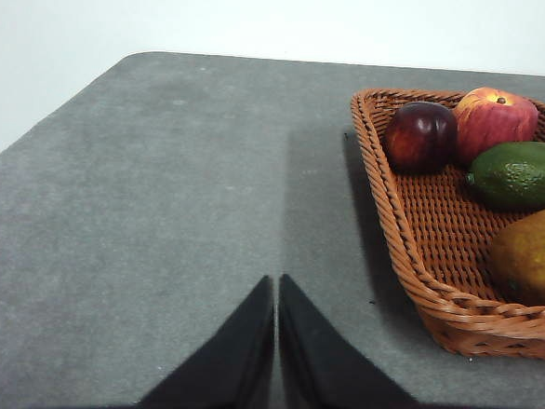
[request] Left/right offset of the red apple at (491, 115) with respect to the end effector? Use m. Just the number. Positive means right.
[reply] 0.180
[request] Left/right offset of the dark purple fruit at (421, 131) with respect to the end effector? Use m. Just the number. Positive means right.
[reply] 0.121
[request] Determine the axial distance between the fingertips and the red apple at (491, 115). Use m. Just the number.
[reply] 0.251
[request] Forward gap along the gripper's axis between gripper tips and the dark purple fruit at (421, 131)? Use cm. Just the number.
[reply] 24.6
